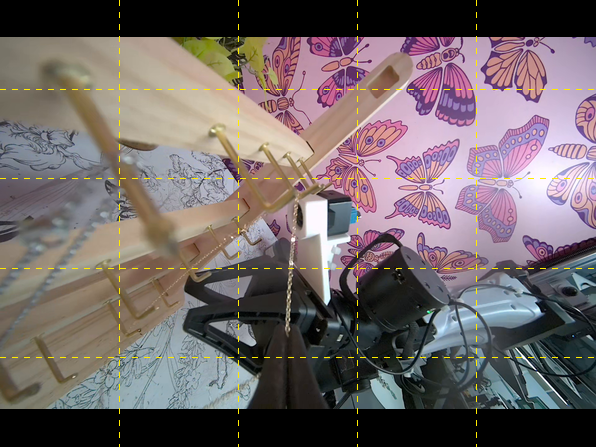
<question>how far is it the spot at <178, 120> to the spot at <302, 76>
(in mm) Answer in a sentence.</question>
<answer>A straight line from the spot at <178, 120> to the spot at <302, 76> would be 616 millimetres long.</answer>
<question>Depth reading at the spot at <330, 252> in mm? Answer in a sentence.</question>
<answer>Along the camera's viewing axis, the spot at <330, 252> is 177 millimetres out.</answer>
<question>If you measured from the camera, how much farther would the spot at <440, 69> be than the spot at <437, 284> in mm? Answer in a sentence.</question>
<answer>The additional distance from the camera to the spot at <440, 69>, beyond the spot at <437, 284>, is 308 millimetres.</answer>
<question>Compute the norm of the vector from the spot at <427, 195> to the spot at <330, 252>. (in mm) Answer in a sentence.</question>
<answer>The actual distance between the spot at <427, 195> and the spot at <330, 252> is close to 553 millimetres.</answer>
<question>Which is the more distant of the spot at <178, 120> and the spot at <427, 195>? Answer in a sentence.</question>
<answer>Depth comparison of the spot at <178, 120> and the spot at <427, 195>: the farther is the spot at <427, 195>.</answer>
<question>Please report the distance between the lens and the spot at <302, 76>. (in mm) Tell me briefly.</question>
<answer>The spot at <302, 76> sits 571 millimetres from the camera.</answer>
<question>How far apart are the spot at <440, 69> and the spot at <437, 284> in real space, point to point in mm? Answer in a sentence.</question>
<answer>Between the spot at <440, 69> and the spot at <437, 284>, the distance is 555 millimetres.</answer>
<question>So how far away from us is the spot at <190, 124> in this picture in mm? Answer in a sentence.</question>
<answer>The distance between the lens and the spot at <190, 124> is 66 millimetres.</answer>
